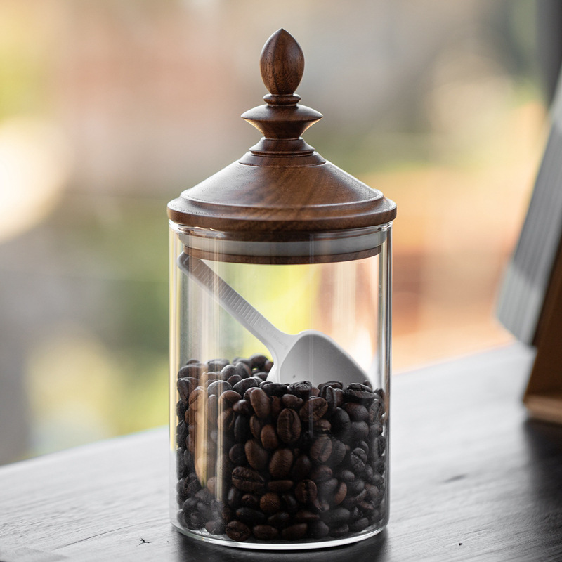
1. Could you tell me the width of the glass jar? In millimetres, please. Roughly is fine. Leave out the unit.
78
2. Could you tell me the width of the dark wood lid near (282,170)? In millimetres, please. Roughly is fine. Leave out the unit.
80
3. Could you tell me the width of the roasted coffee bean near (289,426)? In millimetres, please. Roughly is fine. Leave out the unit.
8
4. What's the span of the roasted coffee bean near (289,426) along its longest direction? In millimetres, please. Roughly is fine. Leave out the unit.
12
